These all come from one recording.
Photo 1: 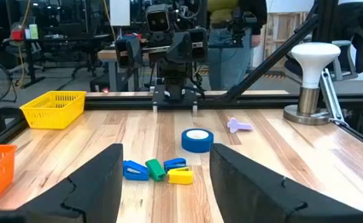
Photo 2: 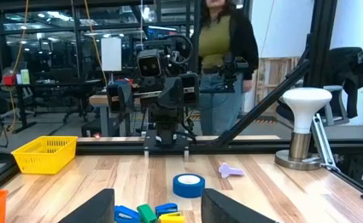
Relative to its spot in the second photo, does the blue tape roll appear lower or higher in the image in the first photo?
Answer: Higher
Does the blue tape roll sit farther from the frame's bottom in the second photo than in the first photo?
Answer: No
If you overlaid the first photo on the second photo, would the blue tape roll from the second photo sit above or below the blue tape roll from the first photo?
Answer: Below
